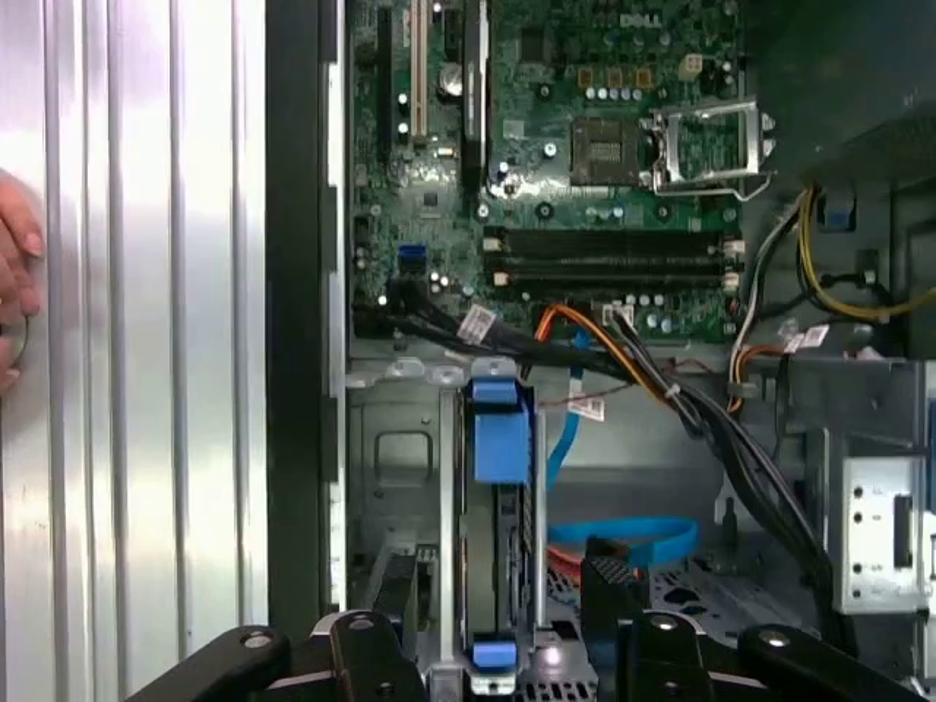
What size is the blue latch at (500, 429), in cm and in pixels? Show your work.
Real size ≈ 4.0 cm
Opposite edges: (500, 377), (502, 483)
Size in the image = sqrt((502 - 500)^2 + (483 - 377)^2) = 106 px
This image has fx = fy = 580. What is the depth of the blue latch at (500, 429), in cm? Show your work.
Distance from the camera = focal length * real size / size in the image = 580 * 4.0 / 106 = 21.9 cm
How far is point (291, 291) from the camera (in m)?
0.203
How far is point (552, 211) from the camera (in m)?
0.361
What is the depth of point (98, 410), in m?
0.374
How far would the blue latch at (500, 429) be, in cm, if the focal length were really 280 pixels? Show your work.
Distance from the camera = focal length * real size / size in the image = 280 * 4.0 / 106 = 10.6 cm
